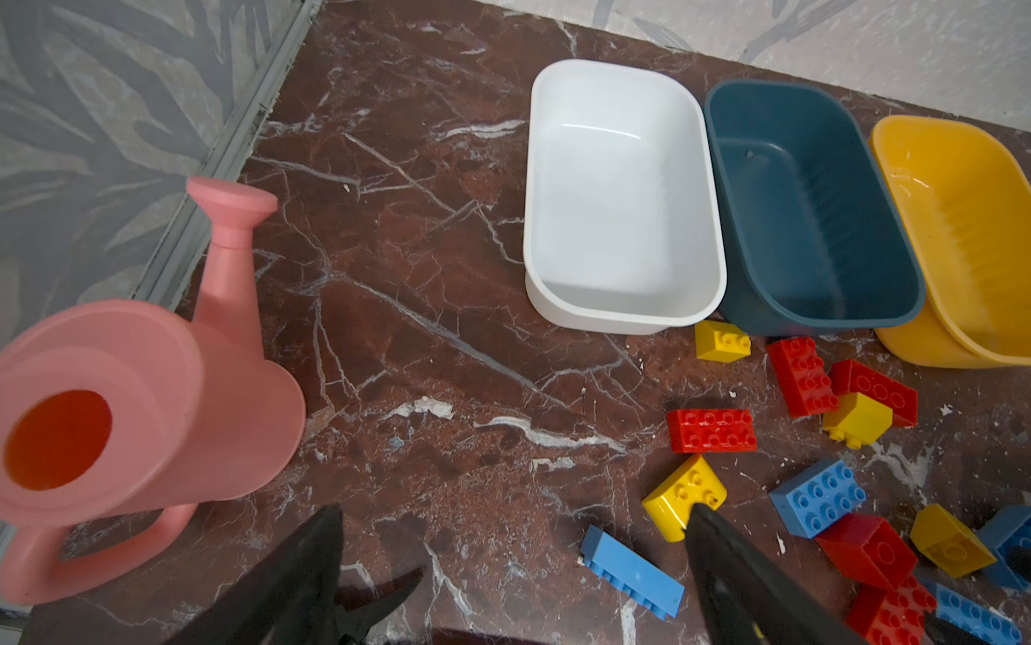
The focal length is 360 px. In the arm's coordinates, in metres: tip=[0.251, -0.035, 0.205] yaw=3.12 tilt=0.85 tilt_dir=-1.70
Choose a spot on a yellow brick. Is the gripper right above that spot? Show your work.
Yellow brick: at (683, 495)
Where the gripper would land: (478, 493)
Offset right in the image ≈ 0.156 m
Offset up in the image ≈ -0.003 m
Image right, in the arm's axes = (cos(yaw), sin(yaw)) = (cos(3.12), sin(3.12)) = (-1.000, 0.022)
Image up, in the arm's axes = (-sin(yaw), cos(yaw)) = (-0.022, -1.000)
Move = offset right × image right + offset up × image up = 0.156 × (-1.000, 0.022) + (-0.003) × (-0.022, -1.000) = (-0.156, 0.006) m
Target = tip + move = (0.251, -0.035) + (-0.156, 0.006) = (0.095, -0.029) m
Distance to move = √((-0.156)² + 0.006²) = 0.156 m
Lined up (within 0.02 m)? 0.156 ≥ 0.02, so no
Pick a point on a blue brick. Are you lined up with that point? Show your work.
Blue brick: at (630, 573)
Where the gripper would land: (478, 493)
Offset right in the image ≈ 0.102 m
Offset up in the image ≈ -0.046 m
Image right, in the arm's axes = (cos(yaw), sin(yaw)) = (cos(3.12), sin(3.12)) = (-1.000, 0.022)
Image up, in the arm's axes = (-sin(yaw), cos(yaw)) = (-0.022, -1.000)
Move = offset right × image right + offset up × image up = 0.102 × (-1.000, 0.022) + (-0.046) × (-0.022, -1.000) = (-0.101, 0.048) m
Target = tip + move = (0.251, -0.035) + (-0.101, 0.048) = (0.150, 0.013) m
Distance to move = √((-0.101)² + 0.048²) = 0.112 m
Lined up (within 0.02 m)? 0.112 ≥ 0.02, so no
